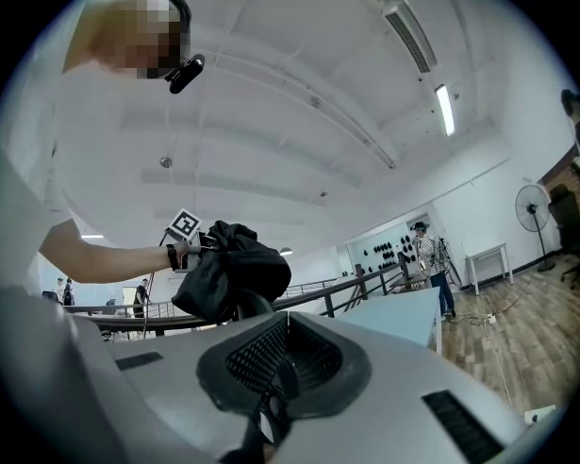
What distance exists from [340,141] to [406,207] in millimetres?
2331

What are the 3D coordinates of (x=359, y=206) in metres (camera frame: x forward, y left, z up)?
(4.068, -2.124, 0.805)

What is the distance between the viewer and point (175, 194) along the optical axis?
3.002m

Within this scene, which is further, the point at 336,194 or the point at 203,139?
the point at 336,194

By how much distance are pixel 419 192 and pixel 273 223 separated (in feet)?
15.652

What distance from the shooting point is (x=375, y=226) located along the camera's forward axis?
371.4 cm

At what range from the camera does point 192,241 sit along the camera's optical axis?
1.040 ft

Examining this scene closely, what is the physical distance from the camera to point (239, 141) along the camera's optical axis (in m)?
2.180

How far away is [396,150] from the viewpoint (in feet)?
8.560

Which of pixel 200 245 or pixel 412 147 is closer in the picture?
pixel 200 245

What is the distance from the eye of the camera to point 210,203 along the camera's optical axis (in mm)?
3680

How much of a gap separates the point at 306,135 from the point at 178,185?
2.970 meters

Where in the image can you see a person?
[429,254]

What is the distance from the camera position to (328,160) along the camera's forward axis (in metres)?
3.085

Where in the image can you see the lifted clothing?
(229, 268)

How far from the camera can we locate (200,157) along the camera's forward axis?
2.293m

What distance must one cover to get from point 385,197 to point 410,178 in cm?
83.9

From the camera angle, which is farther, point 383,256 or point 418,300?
point 383,256

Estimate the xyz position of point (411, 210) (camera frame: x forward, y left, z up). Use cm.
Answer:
(297.4, -310.0, 57.3)
